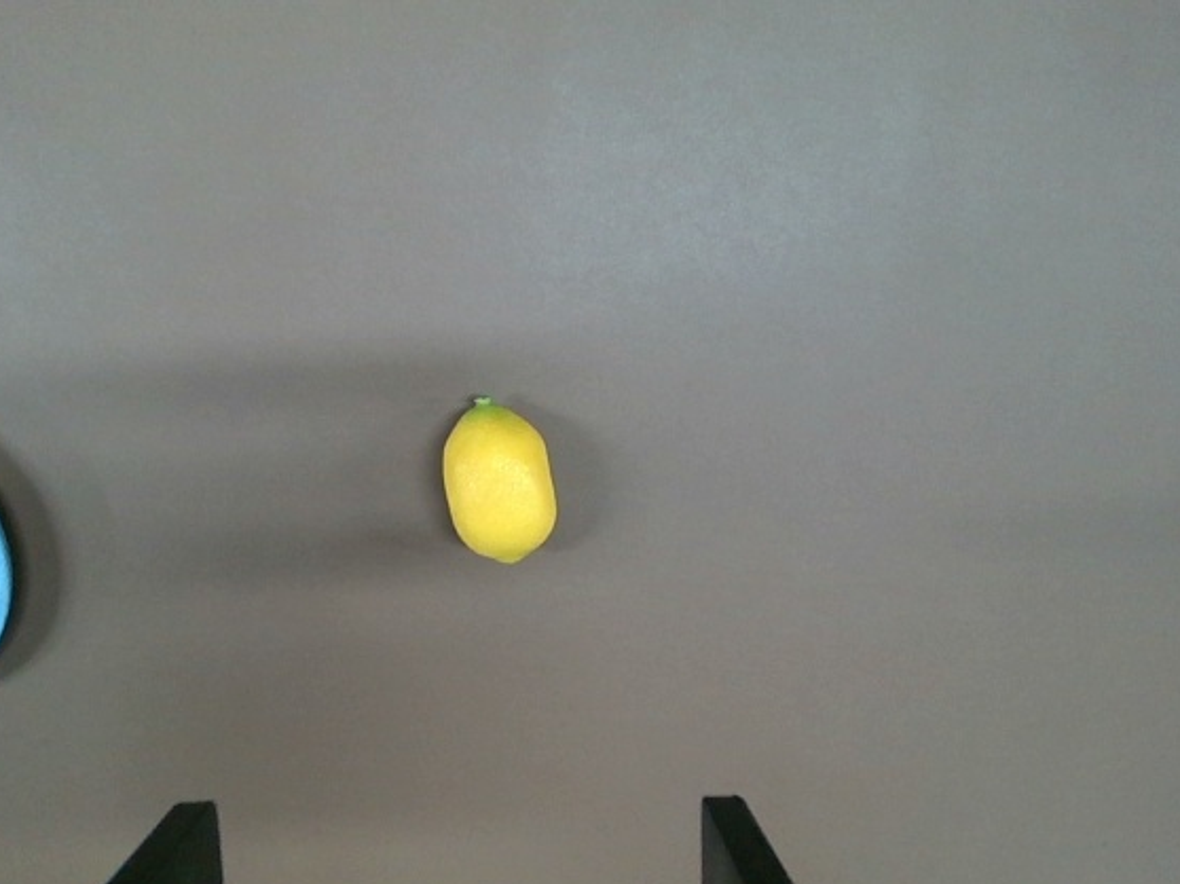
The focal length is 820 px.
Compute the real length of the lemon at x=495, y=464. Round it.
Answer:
about 0.09 m
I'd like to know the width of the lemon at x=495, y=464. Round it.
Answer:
about 0.06 m
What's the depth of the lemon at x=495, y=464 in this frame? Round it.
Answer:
about 0.43 m
